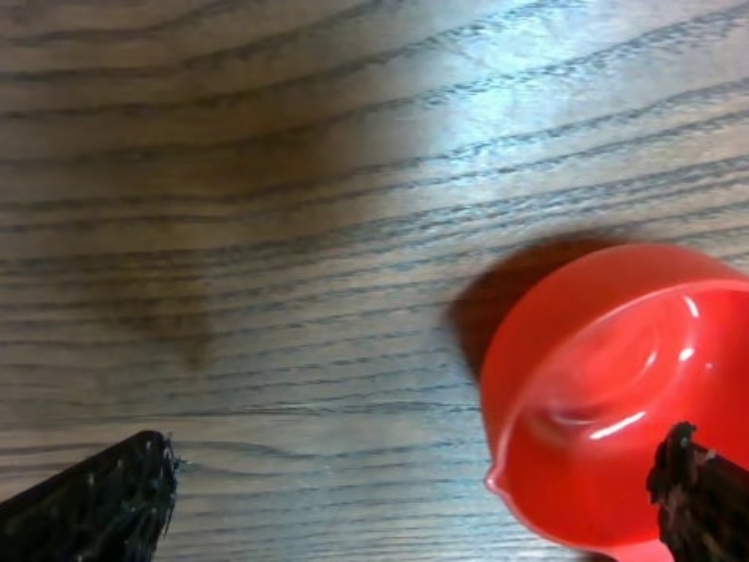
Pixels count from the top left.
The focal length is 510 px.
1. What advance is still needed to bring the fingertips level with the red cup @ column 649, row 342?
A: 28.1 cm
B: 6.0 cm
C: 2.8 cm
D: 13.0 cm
C
